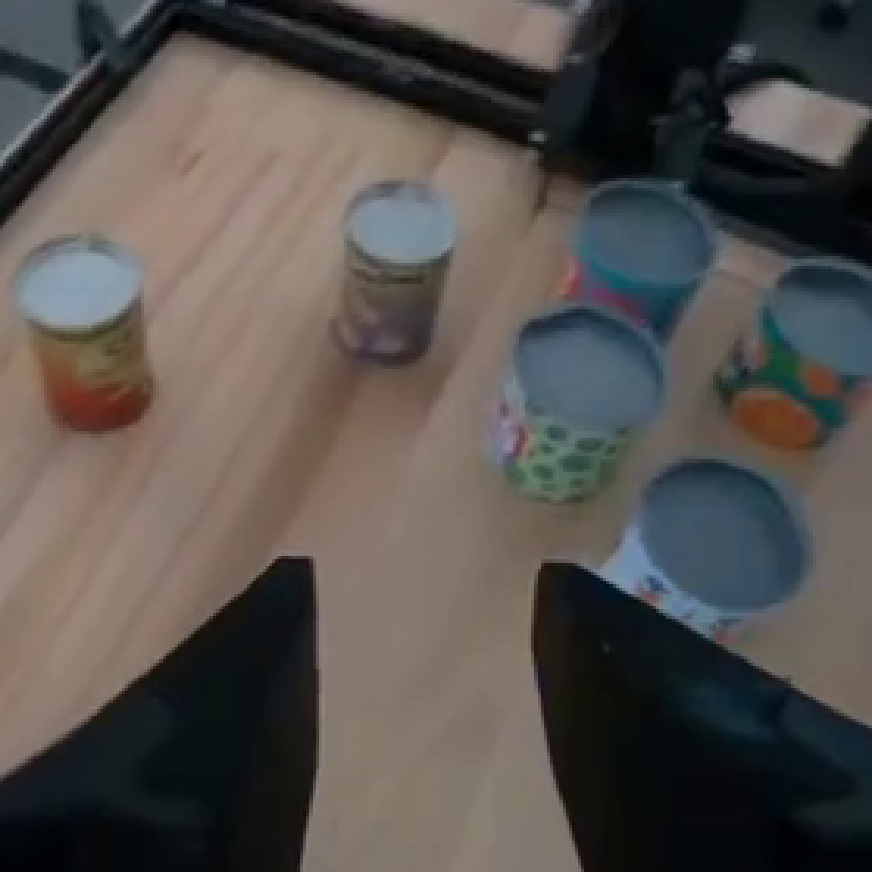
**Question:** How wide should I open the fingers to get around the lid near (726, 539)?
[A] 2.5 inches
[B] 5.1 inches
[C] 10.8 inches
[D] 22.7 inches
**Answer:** A

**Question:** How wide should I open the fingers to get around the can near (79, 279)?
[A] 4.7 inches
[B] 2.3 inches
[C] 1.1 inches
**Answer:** B

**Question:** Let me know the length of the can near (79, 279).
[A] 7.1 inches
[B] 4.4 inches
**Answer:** B

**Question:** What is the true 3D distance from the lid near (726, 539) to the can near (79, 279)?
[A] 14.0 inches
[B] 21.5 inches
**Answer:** A

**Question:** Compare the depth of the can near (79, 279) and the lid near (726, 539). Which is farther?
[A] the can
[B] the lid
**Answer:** A

